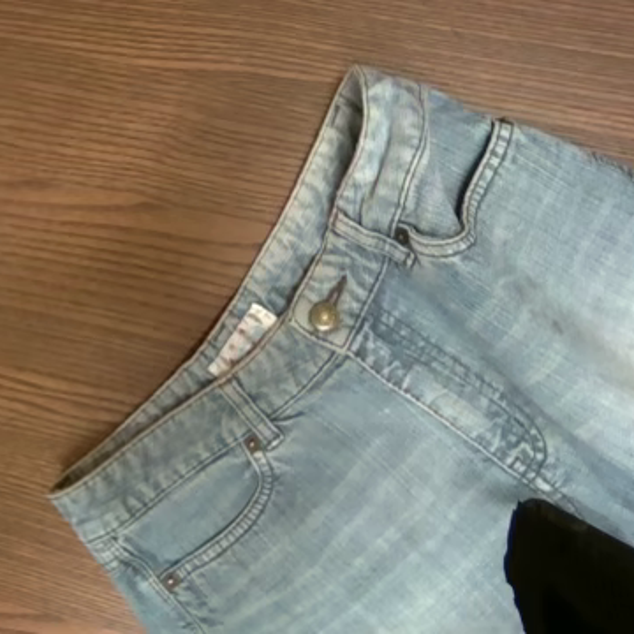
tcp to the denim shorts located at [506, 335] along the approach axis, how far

23.1 cm

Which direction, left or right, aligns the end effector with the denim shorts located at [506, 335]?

right

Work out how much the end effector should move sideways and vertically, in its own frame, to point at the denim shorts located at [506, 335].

right 15.9 cm, down 8.6 cm

